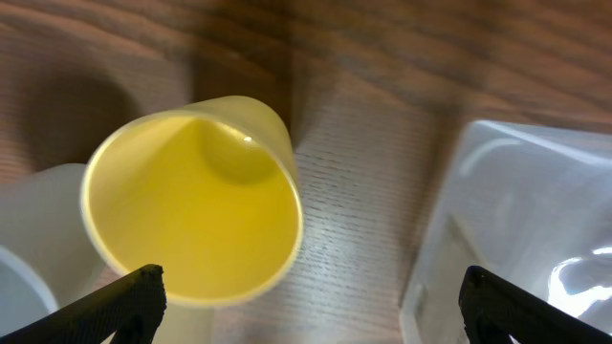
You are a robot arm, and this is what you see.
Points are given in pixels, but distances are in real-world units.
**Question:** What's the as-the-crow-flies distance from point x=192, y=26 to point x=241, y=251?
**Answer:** 11.5 centimeters

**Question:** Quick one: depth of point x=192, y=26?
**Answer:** 15.6 centimeters

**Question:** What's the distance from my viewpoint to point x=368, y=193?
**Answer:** 19.6 centimeters

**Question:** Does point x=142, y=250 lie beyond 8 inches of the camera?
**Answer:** nope

